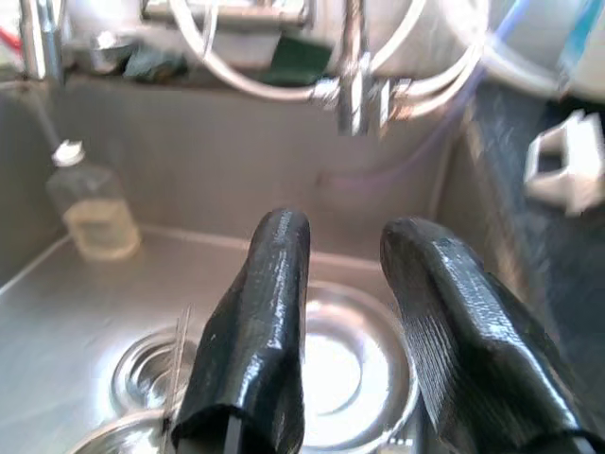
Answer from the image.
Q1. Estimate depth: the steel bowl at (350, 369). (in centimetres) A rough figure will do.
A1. 37 centimetres

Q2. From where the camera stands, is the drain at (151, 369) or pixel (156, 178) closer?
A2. The drain at (151, 369)

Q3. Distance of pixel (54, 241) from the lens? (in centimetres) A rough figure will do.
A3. 55 centimetres

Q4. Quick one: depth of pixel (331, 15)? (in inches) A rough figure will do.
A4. 15 inches

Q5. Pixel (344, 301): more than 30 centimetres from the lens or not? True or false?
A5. True

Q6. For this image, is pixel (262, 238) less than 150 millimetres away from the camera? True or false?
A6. True

